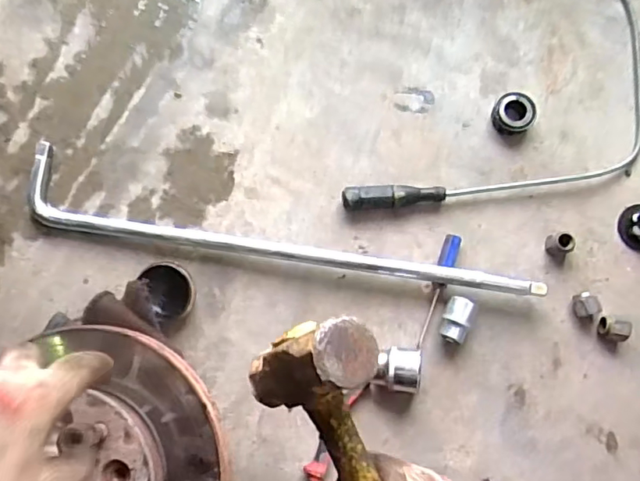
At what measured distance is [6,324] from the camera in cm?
51.6

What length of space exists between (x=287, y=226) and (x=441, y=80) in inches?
8.92

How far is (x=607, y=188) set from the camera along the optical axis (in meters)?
0.552

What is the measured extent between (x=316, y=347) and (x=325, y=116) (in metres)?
0.315

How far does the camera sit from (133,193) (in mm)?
544

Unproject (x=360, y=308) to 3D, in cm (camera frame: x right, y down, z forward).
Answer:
(4.0, 6.6, 52.1)

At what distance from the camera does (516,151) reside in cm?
56.2

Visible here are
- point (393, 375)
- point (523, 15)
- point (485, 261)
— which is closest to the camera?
point (393, 375)

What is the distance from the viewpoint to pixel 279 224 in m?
0.541

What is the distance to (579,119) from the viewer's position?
0.566 m

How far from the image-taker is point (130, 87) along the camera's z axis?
1.852ft

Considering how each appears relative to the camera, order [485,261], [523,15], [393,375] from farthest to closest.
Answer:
[523,15]
[485,261]
[393,375]

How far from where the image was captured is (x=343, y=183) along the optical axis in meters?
0.547

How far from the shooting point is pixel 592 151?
55.7 centimetres

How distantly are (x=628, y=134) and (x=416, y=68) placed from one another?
0.756 ft

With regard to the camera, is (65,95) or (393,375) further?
(65,95)

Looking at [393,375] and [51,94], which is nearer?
[393,375]

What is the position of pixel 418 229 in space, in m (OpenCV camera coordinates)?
(0.099, -0.011, 0.540)

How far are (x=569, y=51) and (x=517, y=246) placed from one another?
226mm

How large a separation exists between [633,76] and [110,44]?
21.92 inches

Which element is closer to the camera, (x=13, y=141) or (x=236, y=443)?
(x=236, y=443)

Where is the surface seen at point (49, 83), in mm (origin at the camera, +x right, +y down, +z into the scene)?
(-282, -164, 563)

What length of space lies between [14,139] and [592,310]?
0.591 metres
